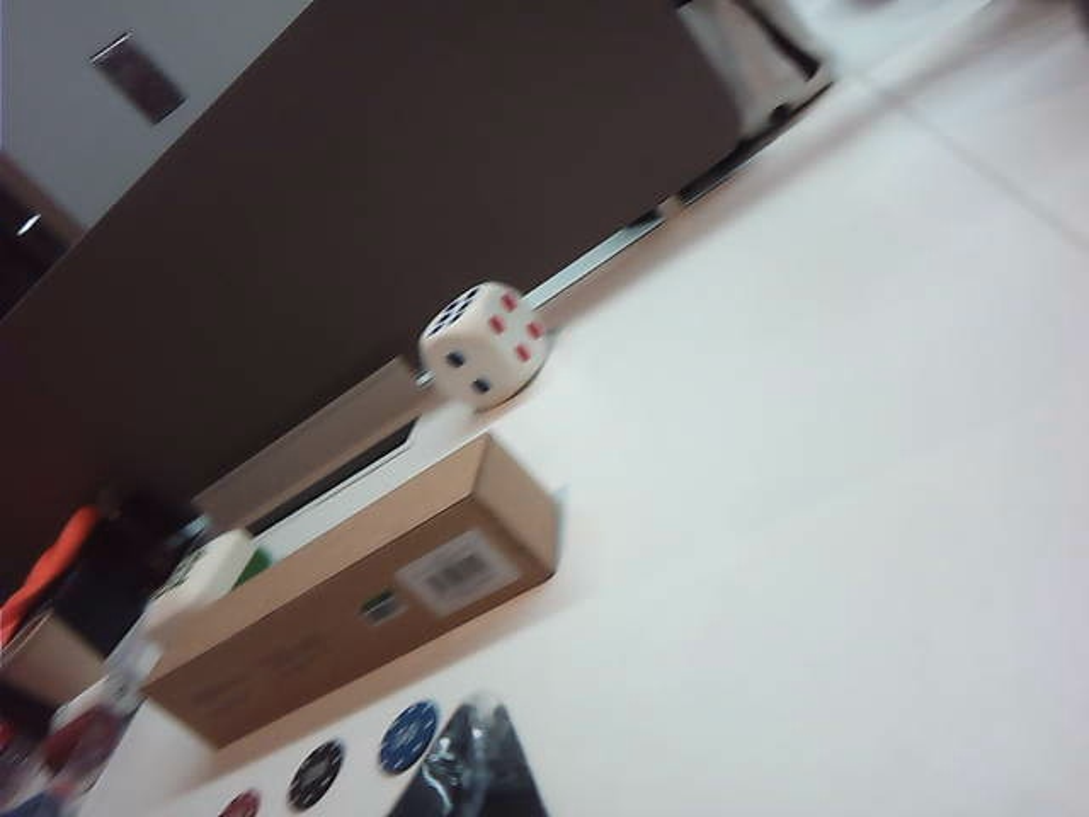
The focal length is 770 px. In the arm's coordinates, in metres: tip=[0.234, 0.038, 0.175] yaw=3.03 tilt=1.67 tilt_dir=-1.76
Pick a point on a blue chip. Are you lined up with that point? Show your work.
Blue chip: pixel (410, 739)
Going straight down, the gripper lands: below the image
Error right in the image ≈ -0.196 m
Error up in the image ≈ 0.210 m
Image right, in the arm's axes = (cos(yaw), sin(yaw)) = (cos(3.03), sin(3.03)) = (-0.994, 0.111)
Image up, in the arm's axes = (-sin(yaw), cos(yaw)) = (-0.111, -0.994)
Move = error right × image right + error up × image up = -0.196 × (-0.994, 0.111) + 0.210 × (-0.111, -0.994) = (0.172, -0.230) m
Target = tip + move = (0.234, 0.038) + (0.172, -0.230) = (0.406, -0.192) m
Length of the move = √(0.172² + (-0.230)²) = 0.287 m
Lined up (within 0.02 m)? 0.287 ≥ 0.02, so no
